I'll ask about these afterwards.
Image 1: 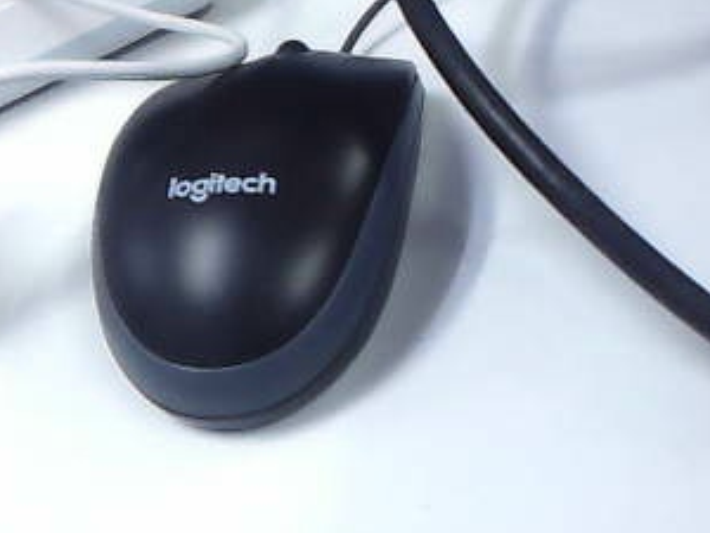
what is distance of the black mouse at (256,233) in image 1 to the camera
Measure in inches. 7.4 in
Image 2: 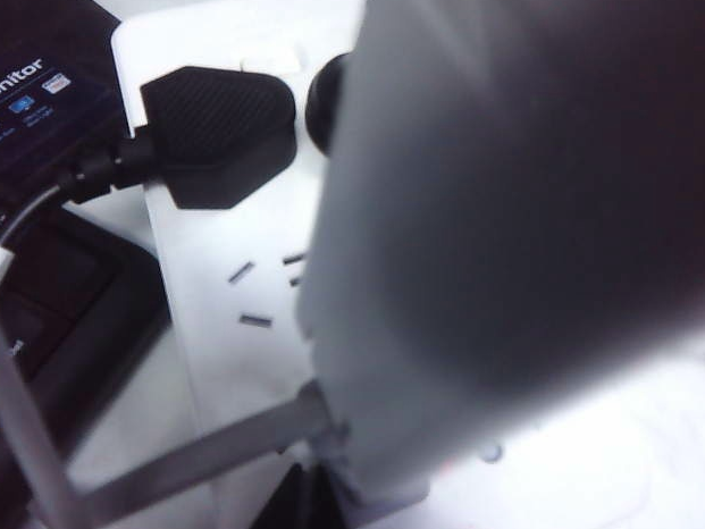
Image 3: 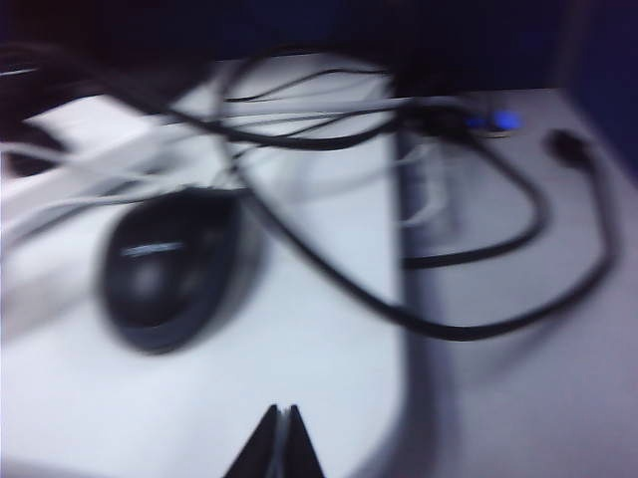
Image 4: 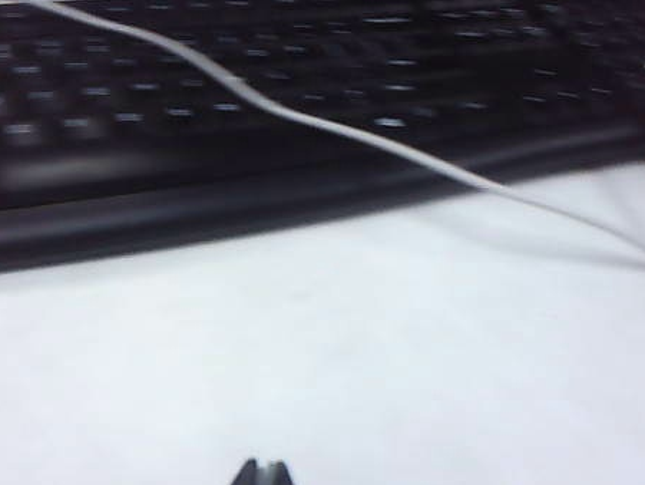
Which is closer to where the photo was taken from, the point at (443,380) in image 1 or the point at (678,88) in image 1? The point at (443,380) in image 1
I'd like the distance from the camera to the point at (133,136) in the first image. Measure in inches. 8.4 in
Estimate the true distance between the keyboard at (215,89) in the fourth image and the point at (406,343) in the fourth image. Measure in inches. 5.1 in
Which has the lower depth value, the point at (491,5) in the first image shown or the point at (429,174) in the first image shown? The point at (429,174) in the first image shown
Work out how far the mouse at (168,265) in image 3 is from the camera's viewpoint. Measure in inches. 7.4 in
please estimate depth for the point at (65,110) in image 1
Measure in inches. 11.4 in
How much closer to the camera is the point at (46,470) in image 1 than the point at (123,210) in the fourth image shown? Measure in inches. 1.2 in
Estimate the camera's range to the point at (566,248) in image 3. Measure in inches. 12.3 in
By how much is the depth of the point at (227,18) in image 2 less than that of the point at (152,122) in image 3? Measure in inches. 5.2 in
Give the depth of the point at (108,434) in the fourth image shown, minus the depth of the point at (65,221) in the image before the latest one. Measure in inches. -3.8 in
